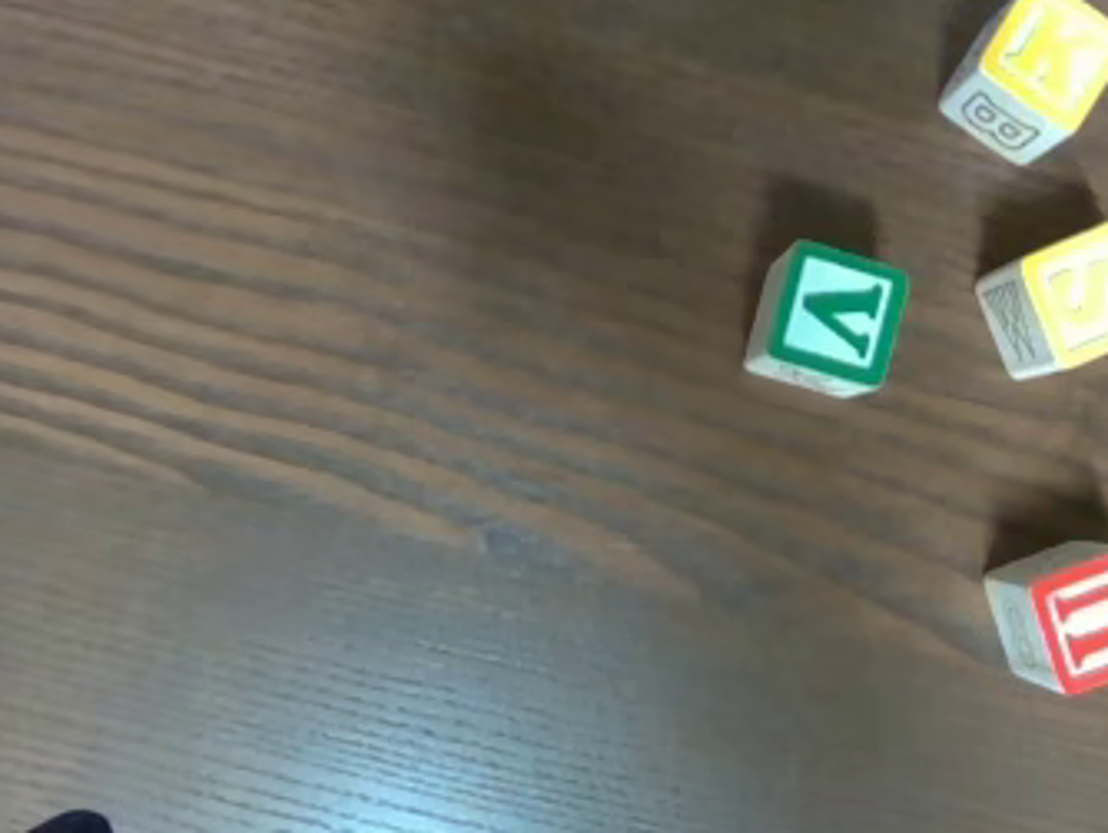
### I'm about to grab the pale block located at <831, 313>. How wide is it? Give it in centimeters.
3.4 centimeters wide.

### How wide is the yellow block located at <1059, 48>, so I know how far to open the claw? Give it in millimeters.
I'd estimate 31 millimeters.

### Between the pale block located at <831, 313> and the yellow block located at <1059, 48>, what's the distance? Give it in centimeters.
My estimate is 8.8 centimeters.

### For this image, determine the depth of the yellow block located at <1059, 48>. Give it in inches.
It's about 10.4 inches away.

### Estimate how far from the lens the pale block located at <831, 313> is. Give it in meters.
The depth is 0.262 meters.

